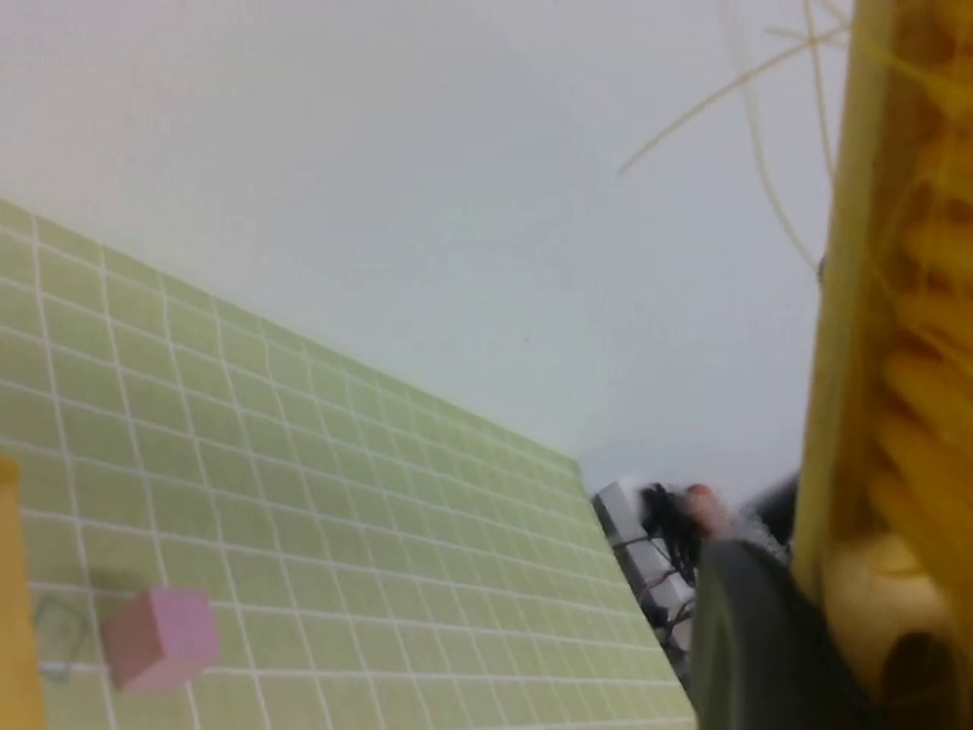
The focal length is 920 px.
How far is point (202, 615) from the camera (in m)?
0.479
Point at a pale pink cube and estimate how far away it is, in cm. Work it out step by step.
Location: (158, 636)
Edges: (106, 650), (215, 626)
Apparent size = sqrt((215 - 106)^2 + (650 - 626)^2) = 112 px
Real size: about 5.6 cm
Distance from the camera = focal length * real size / apparent size = 920 * 5.6 / 112 = 46.0 cm
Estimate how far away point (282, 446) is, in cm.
65.5
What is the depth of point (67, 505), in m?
0.470
